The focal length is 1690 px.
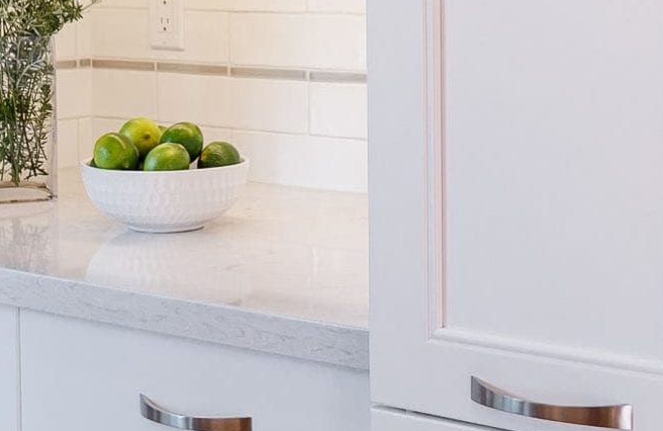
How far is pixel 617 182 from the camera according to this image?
1.38 m

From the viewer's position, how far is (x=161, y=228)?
2.22 meters

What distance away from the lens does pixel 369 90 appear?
1523 mm

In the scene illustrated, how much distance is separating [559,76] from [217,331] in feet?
1.81

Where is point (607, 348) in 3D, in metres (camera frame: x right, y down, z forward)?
(0.23, 0.11, 1.39)

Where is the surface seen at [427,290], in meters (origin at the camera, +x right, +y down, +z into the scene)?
(0.09, 0.07, 1.51)

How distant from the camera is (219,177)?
7.35 feet

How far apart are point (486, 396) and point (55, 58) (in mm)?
1386

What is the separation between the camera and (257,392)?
5.85 feet

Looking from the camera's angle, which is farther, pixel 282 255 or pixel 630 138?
pixel 282 255

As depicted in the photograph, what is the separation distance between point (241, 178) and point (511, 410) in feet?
2.96

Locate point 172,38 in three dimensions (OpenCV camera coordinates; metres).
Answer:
(-0.25, -0.28, 2.72)

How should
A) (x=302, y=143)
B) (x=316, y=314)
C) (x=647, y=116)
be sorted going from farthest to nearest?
(x=302, y=143) > (x=316, y=314) > (x=647, y=116)

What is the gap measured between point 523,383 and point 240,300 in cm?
45

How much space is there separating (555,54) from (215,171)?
90 centimetres

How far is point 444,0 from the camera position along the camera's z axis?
148cm

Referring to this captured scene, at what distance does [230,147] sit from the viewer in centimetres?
228

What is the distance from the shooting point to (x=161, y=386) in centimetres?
188

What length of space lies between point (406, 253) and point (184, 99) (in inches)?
49.4

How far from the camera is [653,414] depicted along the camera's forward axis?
1369mm

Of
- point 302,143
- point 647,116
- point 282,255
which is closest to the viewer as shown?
point 647,116

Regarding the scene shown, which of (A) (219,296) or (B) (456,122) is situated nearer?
(B) (456,122)

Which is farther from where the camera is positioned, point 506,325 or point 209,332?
point 209,332
